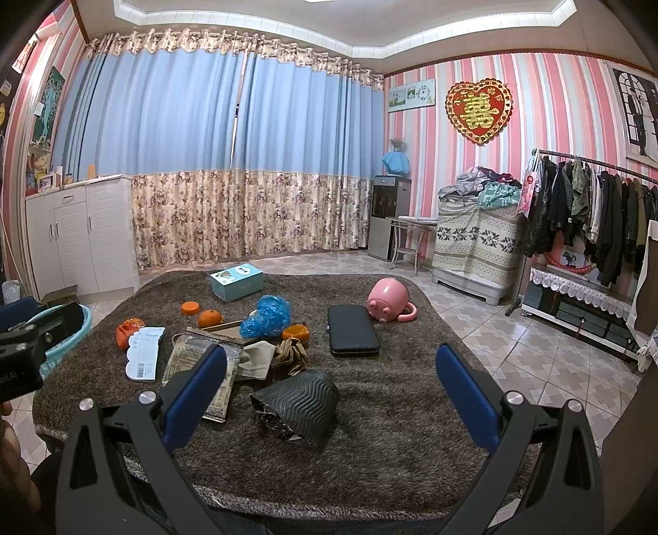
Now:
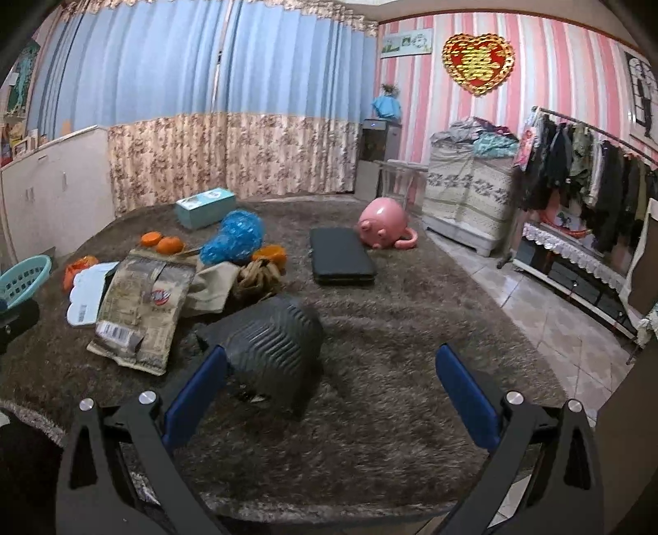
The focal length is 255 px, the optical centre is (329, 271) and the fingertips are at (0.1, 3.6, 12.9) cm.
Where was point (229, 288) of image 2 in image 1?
[269, 362]
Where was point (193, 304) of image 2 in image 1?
[240, 372]
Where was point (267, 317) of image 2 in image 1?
[302, 386]
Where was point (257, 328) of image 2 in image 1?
[296, 393]
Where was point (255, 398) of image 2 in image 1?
[292, 438]
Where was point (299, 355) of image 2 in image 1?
[323, 410]
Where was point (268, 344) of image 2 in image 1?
[303, 404]
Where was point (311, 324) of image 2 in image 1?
[331, 391]
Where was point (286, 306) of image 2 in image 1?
[314, 379]
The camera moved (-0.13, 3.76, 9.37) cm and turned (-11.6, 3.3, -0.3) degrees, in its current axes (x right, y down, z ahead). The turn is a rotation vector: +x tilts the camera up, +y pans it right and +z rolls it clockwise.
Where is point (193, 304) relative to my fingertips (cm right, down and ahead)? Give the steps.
In image 1: (240, 372)
Lens distortion: too large to triangulate
Depth by eye ≈ 22.7 cm
Right of the camera ≈ -13.6 cm
Down from the camera ≈ 3.3 cm
From the fingertips = (right, down, depth) − fingertips = (-13.6, 3.3, 22.7) − (0.1, 3.6, 12.9) = (-13.7, -0.3, 9.8) cm
If I closed now, would that point be between the fingertips? no
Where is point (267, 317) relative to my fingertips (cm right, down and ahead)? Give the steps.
In image 1: (302, 386)
Lens distortion: too large to triangulate
Depth by eye ≈ 16.9 cm
Right of the camera = (x − centre x) × depth / focal length = (267 − 329) × 16.9 / 255 = -4.1 cm
Down from the camera = (y − centre y) × depth / focal length = (317 − 271) × 16.9 / 255 = 3.0 cm
From the fingertips = (right, down, depth) − fingertips = (-4.1, 3.0, 16.9) − (0.1, 3.6, 12.9) = (-4.2, -0.6, 4.0) cm
If I closed now, would that point be between the fingertips? no
